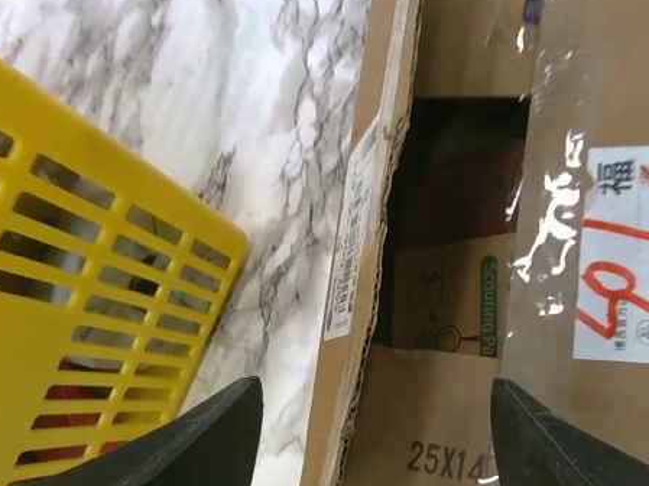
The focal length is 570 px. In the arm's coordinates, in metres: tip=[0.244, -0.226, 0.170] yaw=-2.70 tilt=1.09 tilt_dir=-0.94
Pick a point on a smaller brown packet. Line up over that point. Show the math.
Smaller brown packet: at (445, 300)
Going straight down, the gripper lands at: (442, 401)
Gap right in the picture ≈ -0.004 m
Gap up in the picture ≈ 0.043 m
Picture right, in the arm's axes = (cos(yaw), sin(yaw)) = (cos(-2.70), sin(-2.70)) = (-0.904, -0.427)
Picture up, in the arm's axes = (-sin(yaw), cos(yaw)) = (0.427, -0.904)
Move = gap right × picture right + gap up × picture up = -0.004 × (-0.904, -0.427) + 0.043 × (0.427, -0.904) = (0.022, -0.037) m
New position = tip + move = (0.244, -0.226) + (0.022, -0.037) = (0.266, -0.263) m
Length of the move = √(0.022² + (-0.037)²) = 0.043 m
Lined up before the move (within 0.02 m)? 0.043 ≥ 0.02, so no
